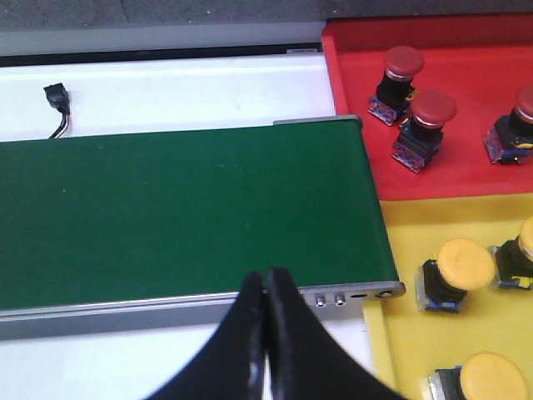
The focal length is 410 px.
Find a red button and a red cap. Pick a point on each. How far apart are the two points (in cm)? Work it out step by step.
Red button: pixel (525, 97), depth ≈ 36.0 cm
Red cap: pixel (404, 60), depth ≈ 39.0 cm
Gap in the image plane ≈ 10.4 cm
Depth gap = 39.0 − 36.0 = 3.0 cm
Total distance = √(gap in the image plane² + depth gap²) = √(10.4² + 3.0²) = 10.8 cm
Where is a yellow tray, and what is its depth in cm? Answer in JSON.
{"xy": [413, 342], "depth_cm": 32.6}
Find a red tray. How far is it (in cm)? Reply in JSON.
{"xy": [478, 56], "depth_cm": 49.8}
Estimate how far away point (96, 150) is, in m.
0.349
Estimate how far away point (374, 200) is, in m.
0.321
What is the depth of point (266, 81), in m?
0.489
